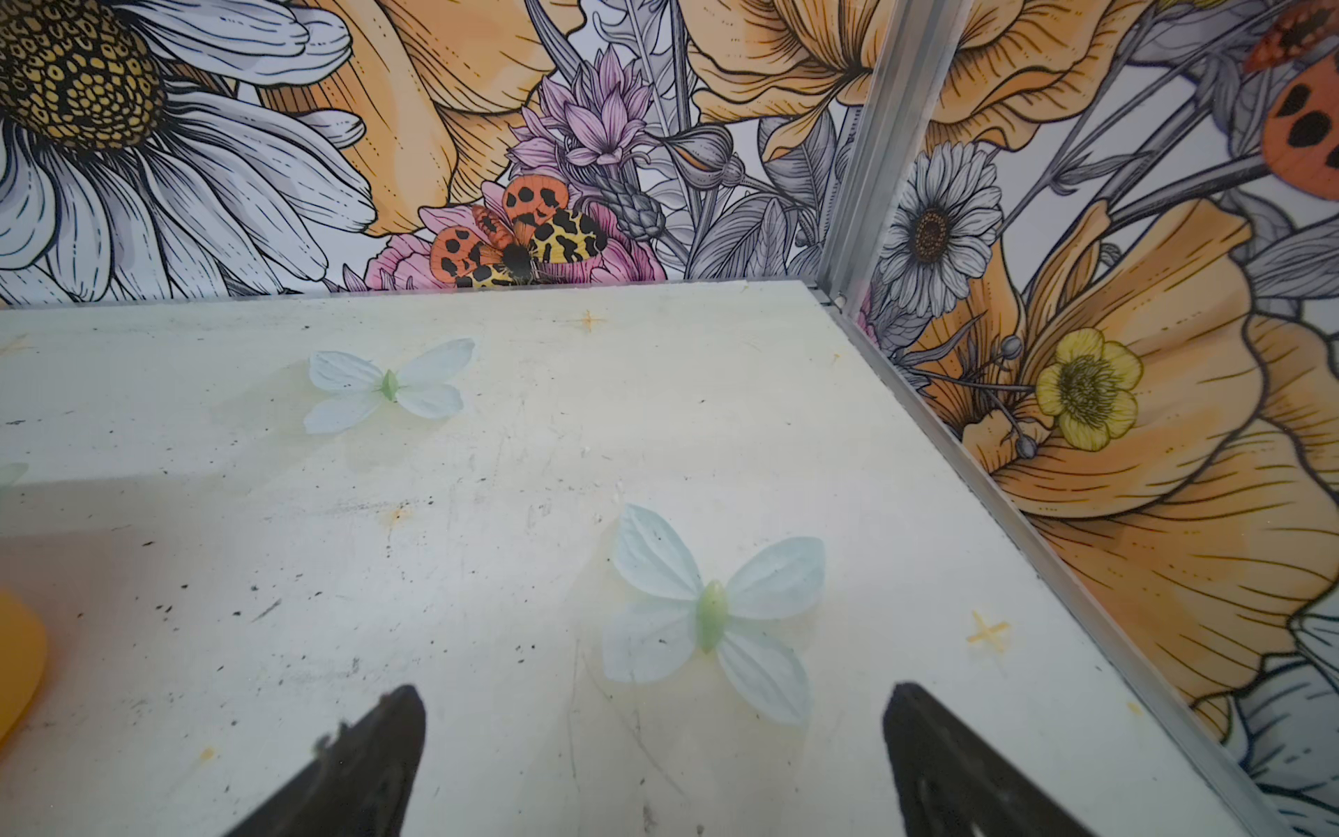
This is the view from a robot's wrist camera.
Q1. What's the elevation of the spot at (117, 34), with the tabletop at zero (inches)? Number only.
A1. 5.6

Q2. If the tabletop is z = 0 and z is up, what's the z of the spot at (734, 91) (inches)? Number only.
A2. 4.8

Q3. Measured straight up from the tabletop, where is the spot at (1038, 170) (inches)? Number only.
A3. 4.5

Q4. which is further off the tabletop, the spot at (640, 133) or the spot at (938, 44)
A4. spot at (938, 44)

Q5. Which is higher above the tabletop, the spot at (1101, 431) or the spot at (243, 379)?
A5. spot at (1101, 431)

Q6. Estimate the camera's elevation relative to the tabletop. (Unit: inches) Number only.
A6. 7.7

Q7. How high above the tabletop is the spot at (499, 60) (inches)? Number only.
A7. 5.4

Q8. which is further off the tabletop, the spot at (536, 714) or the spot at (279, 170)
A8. spot at (279, 170)

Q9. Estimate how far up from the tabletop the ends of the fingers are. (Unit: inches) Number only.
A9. 3.7

